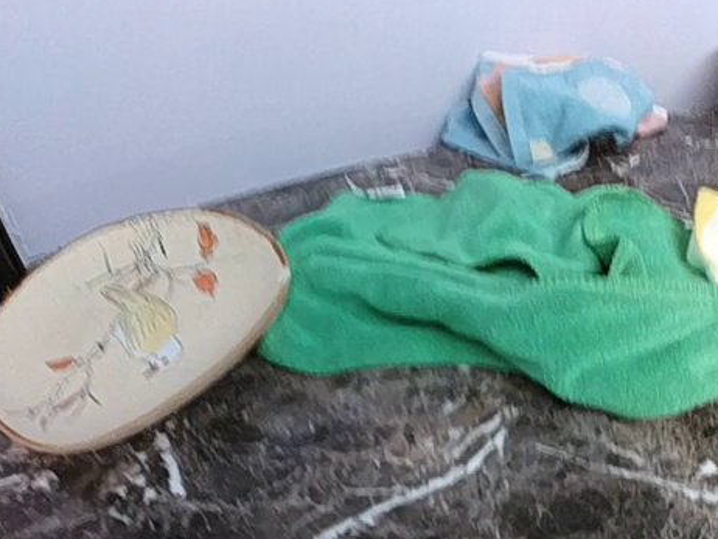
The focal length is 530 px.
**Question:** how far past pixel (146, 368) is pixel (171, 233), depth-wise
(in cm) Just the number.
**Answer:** 9.7

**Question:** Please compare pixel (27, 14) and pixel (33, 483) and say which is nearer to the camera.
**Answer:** pixel (33, 483)

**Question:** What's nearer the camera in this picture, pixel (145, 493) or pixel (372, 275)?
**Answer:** pixel (145, 493)

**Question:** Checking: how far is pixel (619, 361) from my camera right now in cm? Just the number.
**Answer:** 20.2

